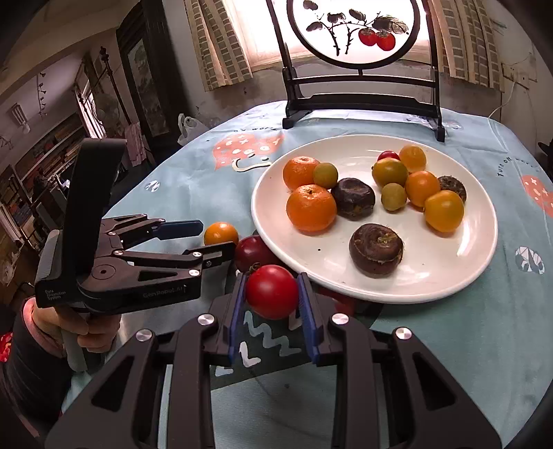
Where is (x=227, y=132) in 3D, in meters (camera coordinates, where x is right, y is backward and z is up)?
(-0.115, -0.487, 0.232)

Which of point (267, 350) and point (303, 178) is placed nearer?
point (267, 350)

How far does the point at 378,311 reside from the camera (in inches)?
5.34

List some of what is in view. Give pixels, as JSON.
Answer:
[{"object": "white plate", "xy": [477, 256]}]

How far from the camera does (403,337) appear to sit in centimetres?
6.2

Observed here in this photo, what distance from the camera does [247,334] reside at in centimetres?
14.9

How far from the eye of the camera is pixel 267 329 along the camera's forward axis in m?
0.149

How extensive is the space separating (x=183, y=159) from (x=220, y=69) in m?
0.836

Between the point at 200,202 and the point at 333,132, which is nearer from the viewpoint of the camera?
the point at 200,202

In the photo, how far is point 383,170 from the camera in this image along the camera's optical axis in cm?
19.6

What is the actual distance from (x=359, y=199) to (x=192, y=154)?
1.272 feet

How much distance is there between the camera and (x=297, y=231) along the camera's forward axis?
0.196 meters

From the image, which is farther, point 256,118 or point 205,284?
point 256,118

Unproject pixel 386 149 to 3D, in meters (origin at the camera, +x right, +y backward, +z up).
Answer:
(0.160, -0.257, 0.108)

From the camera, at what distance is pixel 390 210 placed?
7.29 inches

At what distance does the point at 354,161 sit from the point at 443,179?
12.6 centimetres

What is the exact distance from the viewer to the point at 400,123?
362 millimetres
